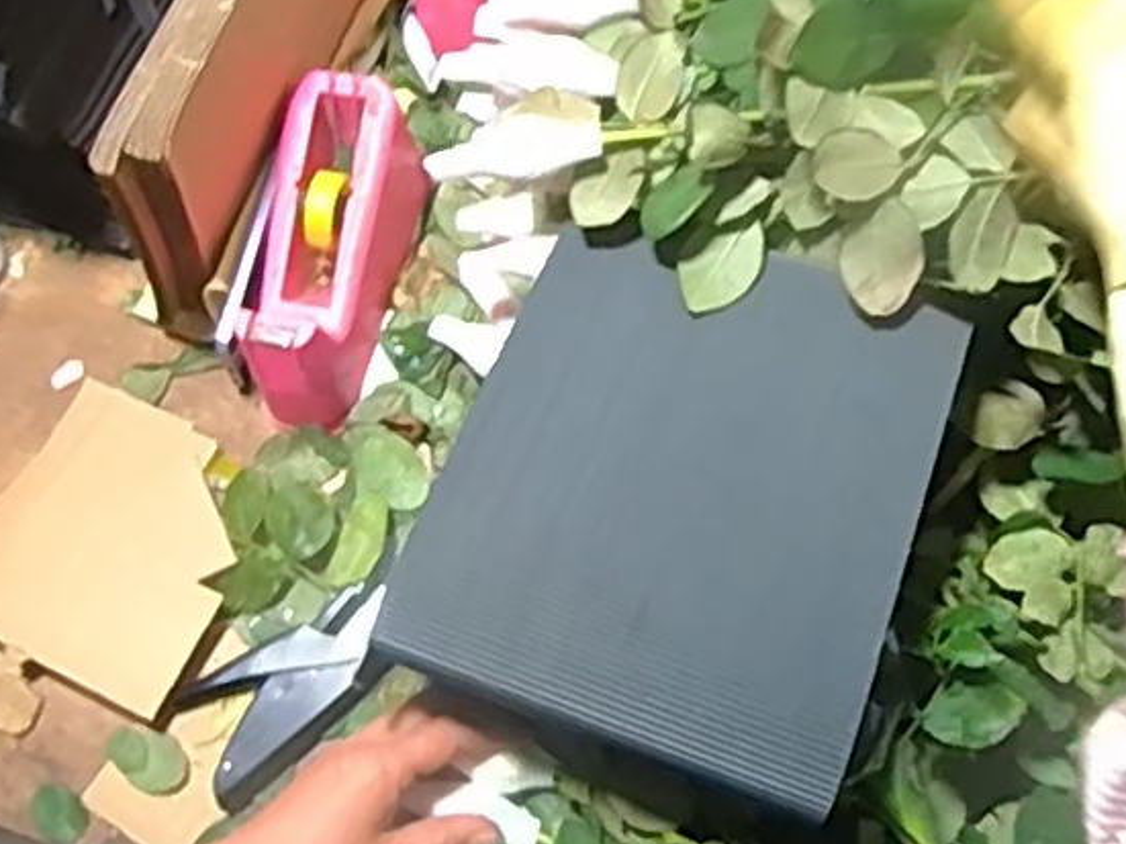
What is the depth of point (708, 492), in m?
0.536
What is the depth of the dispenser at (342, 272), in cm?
73.8
